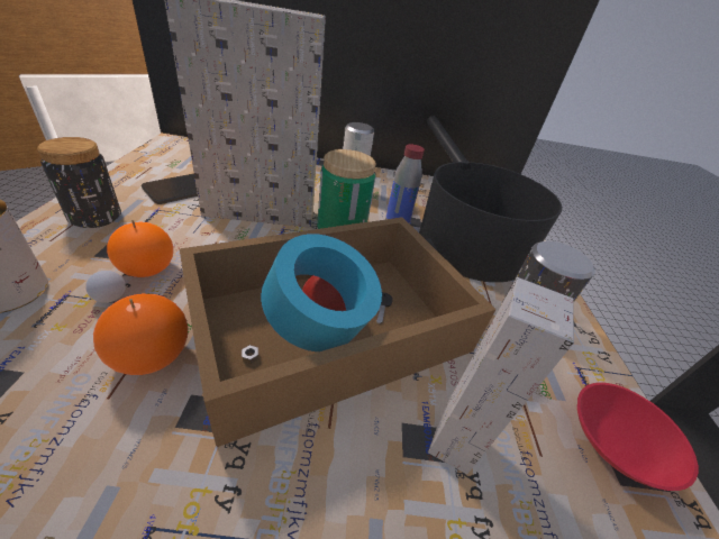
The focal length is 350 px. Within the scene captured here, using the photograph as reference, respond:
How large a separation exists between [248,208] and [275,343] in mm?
268

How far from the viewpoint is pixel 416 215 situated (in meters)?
0.685

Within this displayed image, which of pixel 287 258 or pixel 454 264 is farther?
pixel 454 264

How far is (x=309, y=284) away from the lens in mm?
403

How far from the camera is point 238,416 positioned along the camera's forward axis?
0.290 m

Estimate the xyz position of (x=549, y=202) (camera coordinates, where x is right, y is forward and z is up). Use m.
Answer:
(0.310, 0.567, 0.109)

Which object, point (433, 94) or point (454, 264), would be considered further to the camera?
point (433, 94)

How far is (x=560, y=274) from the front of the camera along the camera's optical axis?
0.401 metres

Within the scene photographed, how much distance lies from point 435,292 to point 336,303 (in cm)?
14.0

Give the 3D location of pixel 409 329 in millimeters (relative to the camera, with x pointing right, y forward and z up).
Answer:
(49, 344, -59)

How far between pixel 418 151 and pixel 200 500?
1.661ft

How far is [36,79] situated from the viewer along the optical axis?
3.651ft

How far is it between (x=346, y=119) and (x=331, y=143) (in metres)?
0.065

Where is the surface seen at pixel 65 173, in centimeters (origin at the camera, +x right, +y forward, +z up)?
(-38.5, 45.6, 12.6)

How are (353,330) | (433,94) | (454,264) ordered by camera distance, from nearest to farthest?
(353,330) < (454,264) < (433,94)

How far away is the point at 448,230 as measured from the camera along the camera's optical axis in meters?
0.526

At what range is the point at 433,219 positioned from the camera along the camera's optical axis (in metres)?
0.552

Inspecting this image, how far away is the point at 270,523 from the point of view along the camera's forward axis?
26.8 cm

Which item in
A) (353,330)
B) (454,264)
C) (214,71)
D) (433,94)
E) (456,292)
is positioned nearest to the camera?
(353,330)

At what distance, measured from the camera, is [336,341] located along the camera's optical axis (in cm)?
32.4

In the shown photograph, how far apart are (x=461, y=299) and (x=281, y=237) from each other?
0.232 m

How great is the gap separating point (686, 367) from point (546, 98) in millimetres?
1743

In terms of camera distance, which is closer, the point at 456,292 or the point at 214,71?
the point at 456,292
